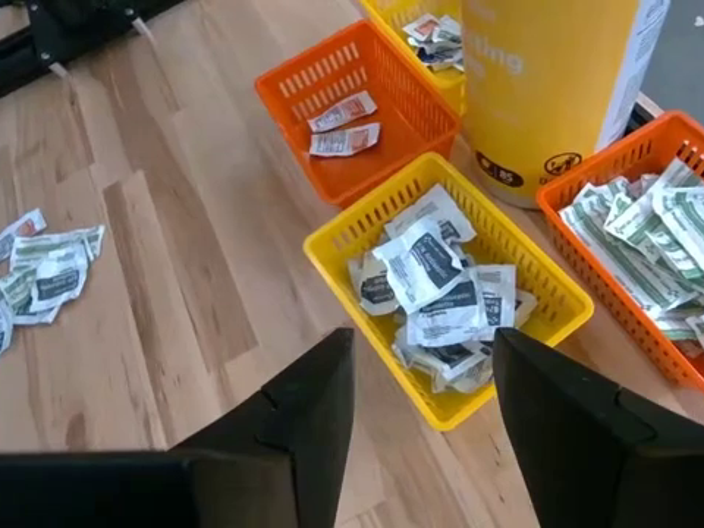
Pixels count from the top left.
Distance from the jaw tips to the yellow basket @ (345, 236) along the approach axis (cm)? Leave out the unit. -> 22.1
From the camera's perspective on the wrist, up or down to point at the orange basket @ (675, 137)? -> up
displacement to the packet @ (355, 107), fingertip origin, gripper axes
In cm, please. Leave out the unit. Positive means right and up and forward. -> [-3.8, +3.6, +35.7]
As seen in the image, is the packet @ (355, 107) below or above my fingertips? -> above
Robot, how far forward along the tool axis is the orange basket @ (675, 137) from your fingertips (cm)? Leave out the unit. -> 22.2
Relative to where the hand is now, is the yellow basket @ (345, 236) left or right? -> left
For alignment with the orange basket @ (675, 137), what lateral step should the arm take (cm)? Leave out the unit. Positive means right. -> +17.9
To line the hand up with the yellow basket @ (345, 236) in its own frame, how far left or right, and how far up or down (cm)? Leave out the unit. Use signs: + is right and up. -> [-3.8, -4.4]
